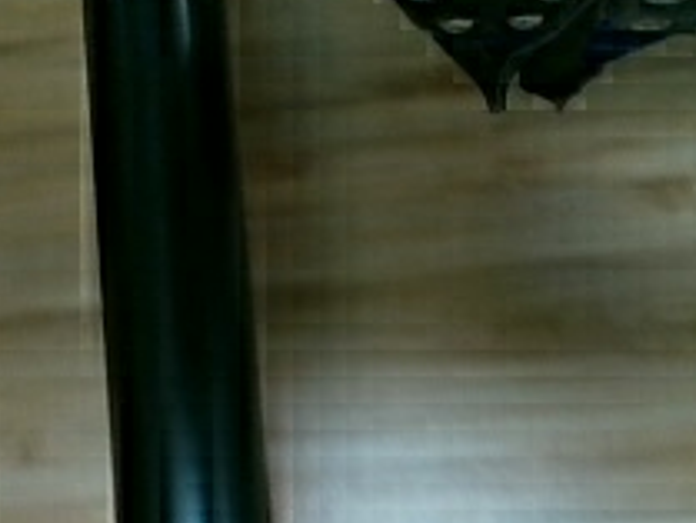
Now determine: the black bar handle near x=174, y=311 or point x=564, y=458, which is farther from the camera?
Point x=564, y=458.
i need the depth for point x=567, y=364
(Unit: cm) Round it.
21 centimeters.
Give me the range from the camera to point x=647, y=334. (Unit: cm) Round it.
21 centimeters.
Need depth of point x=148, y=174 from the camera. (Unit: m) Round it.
0.15 meters.
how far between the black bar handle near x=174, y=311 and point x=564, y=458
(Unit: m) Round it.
0.09 meters.
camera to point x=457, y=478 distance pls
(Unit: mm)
202 millimeters.
